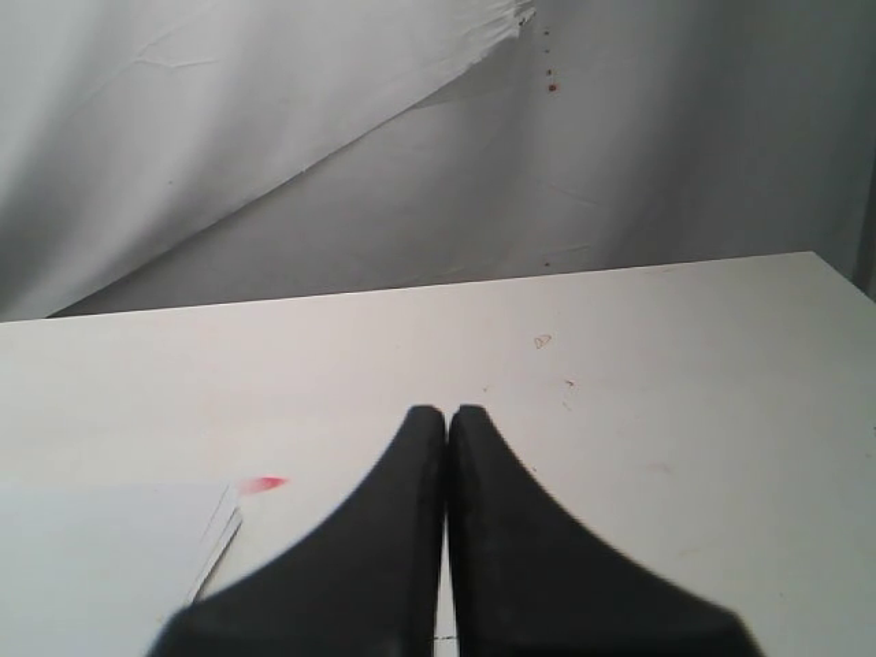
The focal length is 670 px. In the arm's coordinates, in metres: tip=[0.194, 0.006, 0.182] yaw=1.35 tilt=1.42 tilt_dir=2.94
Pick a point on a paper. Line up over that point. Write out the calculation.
Paper: pixel (99, 560)
Spot straight below the gripper: below the picture
Gap right in the picture ≈ -0.220 m
Gap up in the picture ≈ 0.187 m
Picture right, in the arm's axes = (cos(yaw), sin(yaw)) = (cos(1.35), sin(1.35)) = (0.219, 0.976)
Picture up, in the arm's axes = (-sin(yaw), cos(yaw)) = (-0.976, 0.219)
Move = gap right × picture right + gap up × picture up = -0.220 × (0.219, 0.976) + 0.187 × (-0.976, 0.219) = (-0.231, -0.174) m
Goal = tip + move = (0.194, 0.006) + (-0.231, -0.174) = (-0.037, -0.168) m
Distance to move = √((-0.231)² + (-0.174)²) = 0.289 m
Lined up already (within 0.02 m)? 0.289 ≥ 0.02, so no
